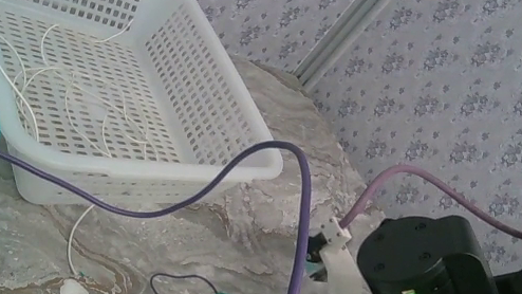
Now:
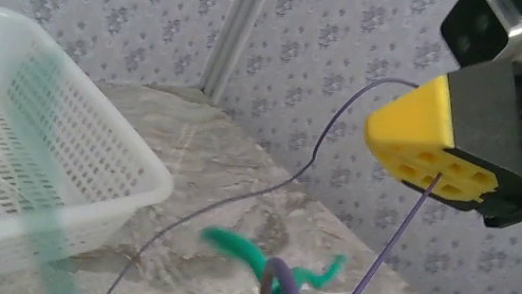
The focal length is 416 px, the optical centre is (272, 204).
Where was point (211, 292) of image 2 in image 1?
[281, 268]
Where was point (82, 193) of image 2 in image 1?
[194, 150]
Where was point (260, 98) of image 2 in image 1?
[350, 100]
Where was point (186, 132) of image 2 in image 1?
[280, 115]
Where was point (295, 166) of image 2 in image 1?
[366, 172]
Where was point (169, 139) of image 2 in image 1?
[265, 118]
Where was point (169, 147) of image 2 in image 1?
hidden
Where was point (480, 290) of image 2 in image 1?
out of view
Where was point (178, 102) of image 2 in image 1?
[277, 84]
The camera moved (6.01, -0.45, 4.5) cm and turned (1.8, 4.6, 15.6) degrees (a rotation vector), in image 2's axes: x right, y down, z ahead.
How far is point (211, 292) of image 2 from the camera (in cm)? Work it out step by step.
Same point in image 1: (281, 268)
Lens distortion: small
Without the rotation = (281, 268) rotated by (-1.8, -4.6, -15.6) degrees = (267, 281)
Disparity in x = 267 - 211 = 56 px
Pixels from centre = 267 - 272 = -5 px
Depth = (focal length · move right - pixels from centre · move ahead) / disparity = (416 · 6.01 - (-5) · 4.5) / 56 = (2500.16 - (-22.5)) / 56 = 2522.66 / 56 = 45.0 cm
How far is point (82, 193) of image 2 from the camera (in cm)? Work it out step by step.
Same point in image 1: (194, 150)
Lens distortion: small
Without the rotation = (194, 150) rotated by (-1.8, -4.6, -15.6) degrees = (149, 190)
Disparity in x = 149 - 82 = 67 px
Pixels from centre = 149 - 272 = -123 px
Depth = (focal length · move right - pixels from centre · move ahead) / disparity = (416 · 6.01 - (-123) · 4.5) / 67 = (2500.16 - (-553.5)) / 67 = 3053.66 / 67 = 45.6 cm
